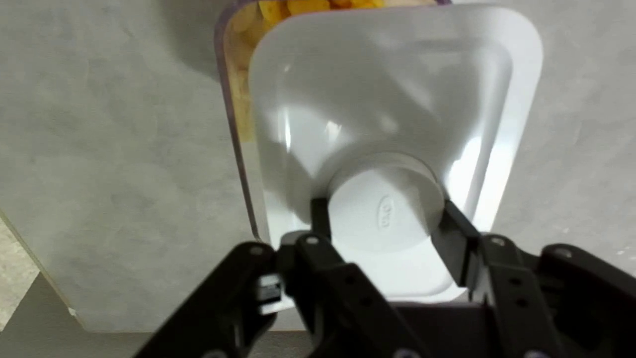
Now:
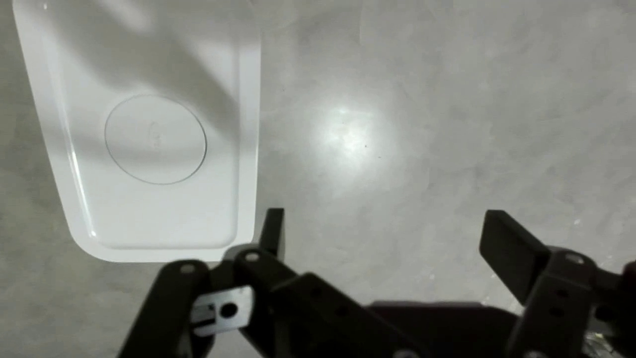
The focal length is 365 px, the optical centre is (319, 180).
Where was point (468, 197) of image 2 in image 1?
[620, 153]
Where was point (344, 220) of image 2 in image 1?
hidden
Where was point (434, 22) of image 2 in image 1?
out of view
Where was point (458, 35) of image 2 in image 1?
out of view
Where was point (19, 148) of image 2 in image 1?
[164, 144]
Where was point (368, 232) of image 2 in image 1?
hidden
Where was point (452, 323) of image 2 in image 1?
on the gripper
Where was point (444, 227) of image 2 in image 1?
[585, 185]
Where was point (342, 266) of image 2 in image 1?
hidden
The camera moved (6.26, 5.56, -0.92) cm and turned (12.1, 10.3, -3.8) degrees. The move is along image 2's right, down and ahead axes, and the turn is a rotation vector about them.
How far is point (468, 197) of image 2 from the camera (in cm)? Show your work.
In image 1: (620, 153)
Lens distortion: small
With the camera's turn undone = (620, 153) rotated by (-12.1, -10.3, 3.8) degrees = (524, 245)
Shift in x = 524 - 468 = 56 px
Pixels from centre = 524 - 319 = 205 px
Depth = (focal length * move right - pixels from centre * move ahead) / shift = (365 * 6.26 - 205 * (-0.92)) / 56 = (2284.9 - (-188.6)) / 56 = 2473.5 / 56 = 44.2 cm
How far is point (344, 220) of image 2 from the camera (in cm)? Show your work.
In image 1: hidden, so can't triangulate
Depth: about 43.2 cm
